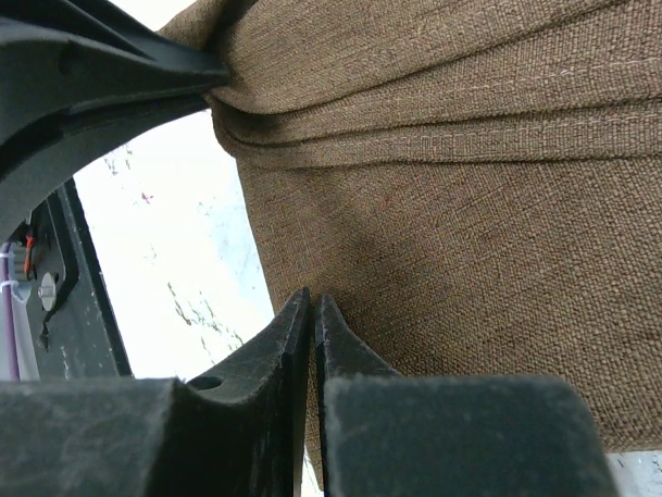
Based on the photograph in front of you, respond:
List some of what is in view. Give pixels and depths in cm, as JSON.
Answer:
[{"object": "napkin", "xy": [467, 202], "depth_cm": 11.7}]

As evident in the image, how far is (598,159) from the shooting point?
0.319 ft

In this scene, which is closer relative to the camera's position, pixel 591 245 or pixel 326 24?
pixel 591 245

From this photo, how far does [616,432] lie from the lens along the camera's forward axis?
9.5 cm

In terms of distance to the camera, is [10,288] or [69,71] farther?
[10,288]

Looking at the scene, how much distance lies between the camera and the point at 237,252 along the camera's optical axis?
7.56 inches

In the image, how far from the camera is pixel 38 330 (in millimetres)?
355

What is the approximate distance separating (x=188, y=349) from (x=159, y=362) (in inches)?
1.23

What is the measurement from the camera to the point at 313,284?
0.501ft

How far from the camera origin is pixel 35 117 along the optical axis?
3.67 inches

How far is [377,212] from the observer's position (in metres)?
0.136

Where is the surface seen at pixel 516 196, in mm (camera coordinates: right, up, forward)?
(47, 13, 108)

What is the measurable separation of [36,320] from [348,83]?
0.362m

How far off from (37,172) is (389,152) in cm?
9.4

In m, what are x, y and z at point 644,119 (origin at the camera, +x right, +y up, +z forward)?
(0.068, 0.028, 0.091)

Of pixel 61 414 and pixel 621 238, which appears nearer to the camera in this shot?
pixel 61 414

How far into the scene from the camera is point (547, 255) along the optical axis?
103 mm

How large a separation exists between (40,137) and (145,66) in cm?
3.8
